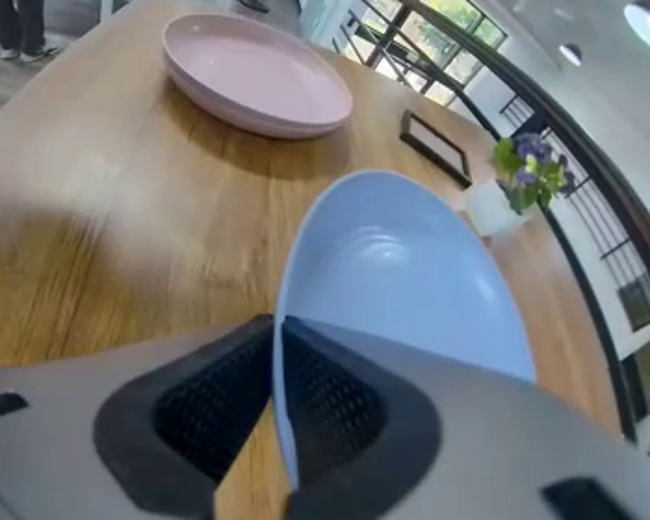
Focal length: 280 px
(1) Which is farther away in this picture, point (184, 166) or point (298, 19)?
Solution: Point (298, 19).
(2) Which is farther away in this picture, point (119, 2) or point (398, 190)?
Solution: Point (119, 2).
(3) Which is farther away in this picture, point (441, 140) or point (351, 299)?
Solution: Point (441, 140).
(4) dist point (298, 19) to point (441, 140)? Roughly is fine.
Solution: About 3685 mm.
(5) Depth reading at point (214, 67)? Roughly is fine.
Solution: About 278 mm.
